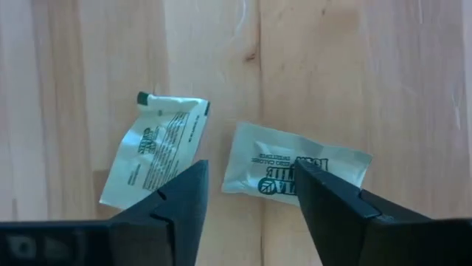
Hand cam up/down from the tool axis for the paper @ 161,140	Up
the paper @ 161,140 left/right of gripper	Left
remaining stroke from the gripper tips to the paper @ 161,140	0.008 meters
